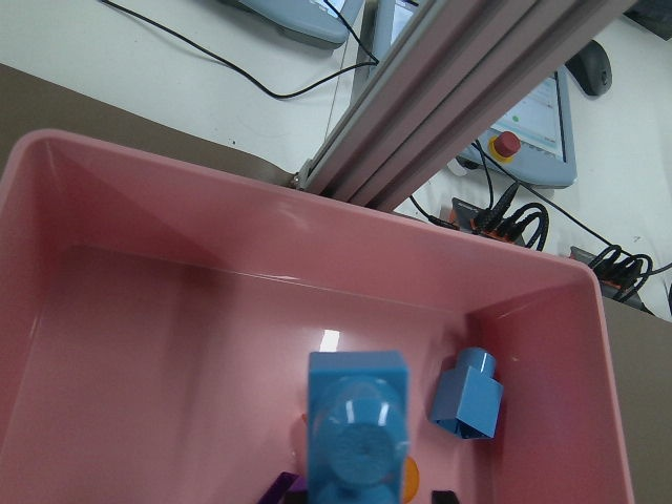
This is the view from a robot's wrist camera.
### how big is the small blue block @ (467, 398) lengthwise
Probably 6.3 centimeters.

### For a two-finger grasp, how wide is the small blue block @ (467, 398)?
Roughly 4.1 centimeters.

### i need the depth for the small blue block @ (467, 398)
About 32.2 centimeters from the camera.

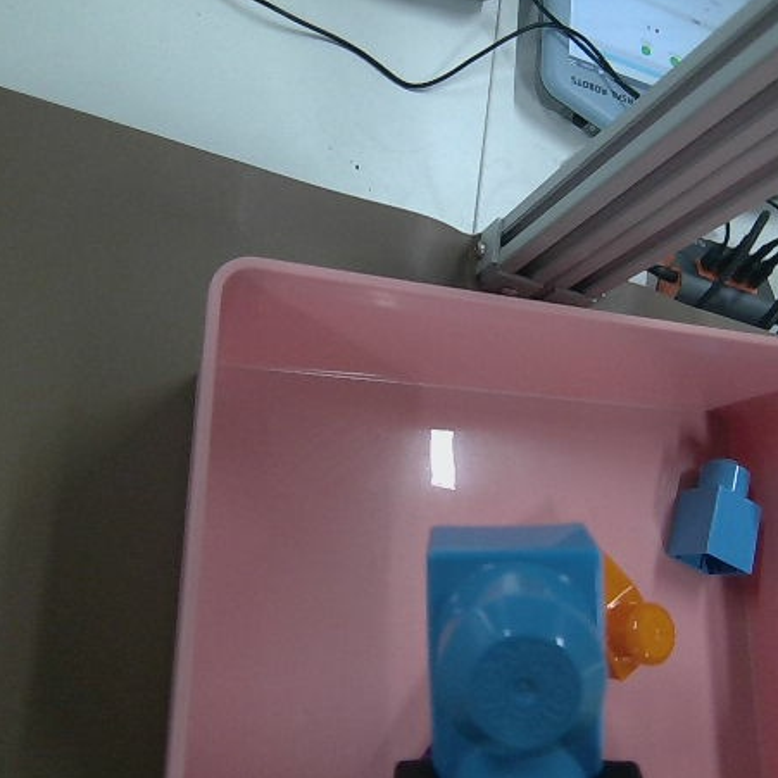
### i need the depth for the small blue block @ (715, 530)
About 41.7 centimeters from the camera.

